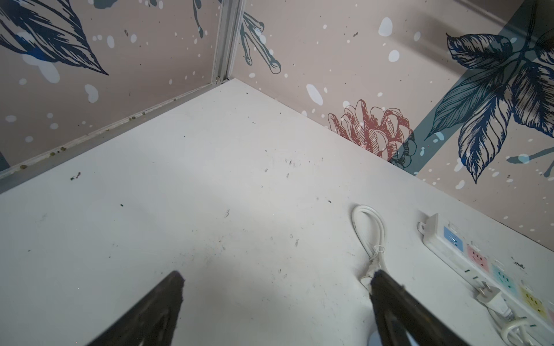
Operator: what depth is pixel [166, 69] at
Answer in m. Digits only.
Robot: 0.405
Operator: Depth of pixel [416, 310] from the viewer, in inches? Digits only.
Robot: 2.7
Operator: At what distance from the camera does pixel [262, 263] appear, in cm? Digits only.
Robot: 22.5
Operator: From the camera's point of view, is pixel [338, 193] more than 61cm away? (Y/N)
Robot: N
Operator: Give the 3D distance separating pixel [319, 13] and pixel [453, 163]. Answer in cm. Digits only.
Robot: 51.3
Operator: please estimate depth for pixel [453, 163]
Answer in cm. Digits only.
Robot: 53.4
